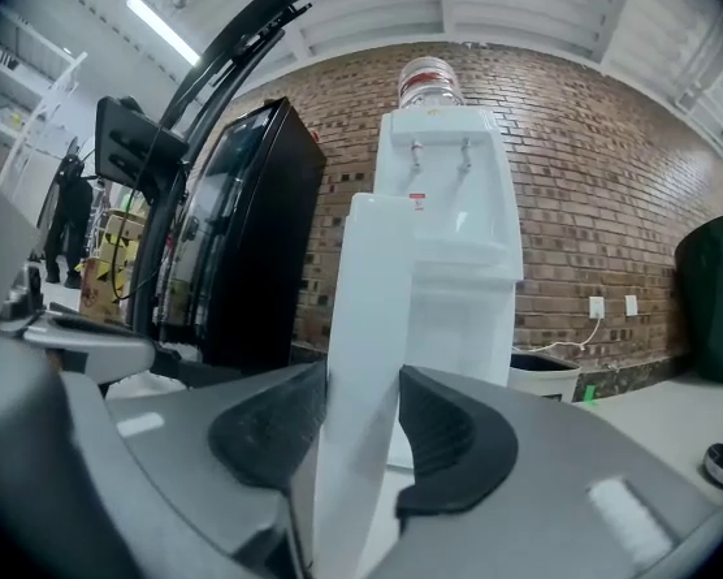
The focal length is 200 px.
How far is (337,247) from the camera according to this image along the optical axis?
0.830 metres

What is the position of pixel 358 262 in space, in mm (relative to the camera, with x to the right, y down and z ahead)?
(-2, -16, 112)

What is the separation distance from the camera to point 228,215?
1.544ft

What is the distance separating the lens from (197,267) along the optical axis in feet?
1.782

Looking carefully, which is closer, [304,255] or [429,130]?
[429,130]

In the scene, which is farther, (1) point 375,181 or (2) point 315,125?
(2) point 315,125

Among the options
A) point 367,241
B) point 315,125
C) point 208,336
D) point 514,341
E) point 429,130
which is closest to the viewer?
point 367,241

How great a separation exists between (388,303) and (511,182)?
0.411m

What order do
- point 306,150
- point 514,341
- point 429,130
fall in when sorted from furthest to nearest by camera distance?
point 306,150 → point 514,341 → point 429,130

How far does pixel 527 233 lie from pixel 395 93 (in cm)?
108.1

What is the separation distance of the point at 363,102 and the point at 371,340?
1397 millimetres

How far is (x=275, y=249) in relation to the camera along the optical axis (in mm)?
646

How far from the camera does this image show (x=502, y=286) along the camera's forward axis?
0.323 metres

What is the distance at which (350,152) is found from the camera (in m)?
0.868

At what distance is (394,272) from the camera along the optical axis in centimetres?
11.0

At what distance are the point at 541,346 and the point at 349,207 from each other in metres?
0.967

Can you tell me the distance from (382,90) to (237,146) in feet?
3.220

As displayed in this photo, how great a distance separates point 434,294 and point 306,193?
0.704 meters

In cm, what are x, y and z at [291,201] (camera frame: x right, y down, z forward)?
(-26.9, -33.7, 68.8)

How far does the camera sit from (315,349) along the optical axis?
2.618 ft

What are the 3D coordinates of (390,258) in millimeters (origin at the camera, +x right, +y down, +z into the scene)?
(17, -18, 110)

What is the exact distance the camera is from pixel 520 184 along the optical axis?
2.063 ft

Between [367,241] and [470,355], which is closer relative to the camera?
[367,241]
